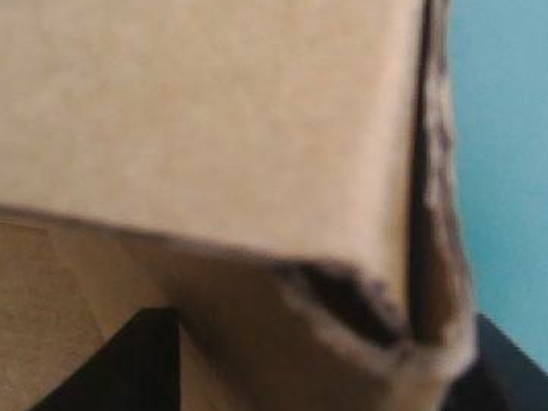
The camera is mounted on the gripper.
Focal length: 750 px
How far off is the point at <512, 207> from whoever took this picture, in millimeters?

244 mm

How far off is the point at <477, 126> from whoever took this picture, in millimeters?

244 mm

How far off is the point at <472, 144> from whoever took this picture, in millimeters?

245 mm

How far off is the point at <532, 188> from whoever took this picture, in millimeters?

243 mm

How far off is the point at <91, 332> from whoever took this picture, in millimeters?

254 mm

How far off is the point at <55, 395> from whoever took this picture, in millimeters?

93 mm

